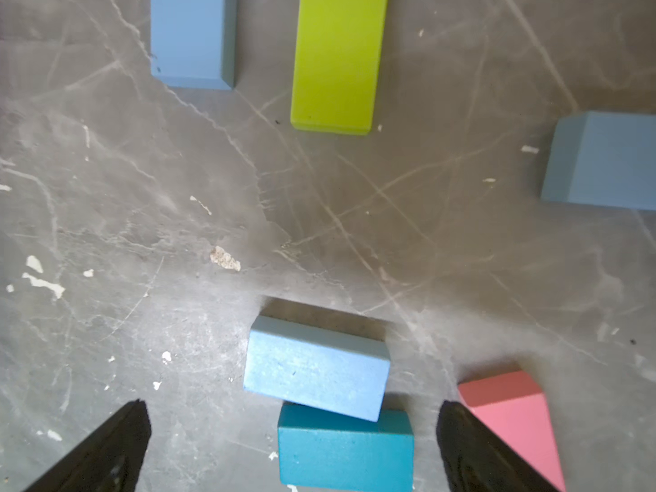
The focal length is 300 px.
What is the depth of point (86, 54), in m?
0.134
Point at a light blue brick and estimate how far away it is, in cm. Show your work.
Pixel: (311, 366)
Opposite edges: (247, 351), (385, 383)
Span in pixels = √((385 − 247)² + (383 − 351)²) = 142 px
Physical span ≈ 6.0 cm
Depth = focal length × physical span / span in pixels = 300 × 6.0 / 142 = 12.7 cm
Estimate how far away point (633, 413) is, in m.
0.132
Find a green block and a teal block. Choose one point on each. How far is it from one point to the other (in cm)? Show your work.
Green block: at (344, 1), depth ≈ 10.7 cm
Teal block: at (338, 452), depth ≈ 13.6 cm
Gap in the image plane ≈ 16.7 cm
Depth gap = 13.6 − 10.7 = 2.9 cm
Total distance = √(gap in the image plane² + depth gap²) = √(16.7² + 2.9²) = 16.9 cm
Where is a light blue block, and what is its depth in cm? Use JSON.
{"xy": [626, 160], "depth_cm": 10.4}
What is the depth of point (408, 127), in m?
0.124
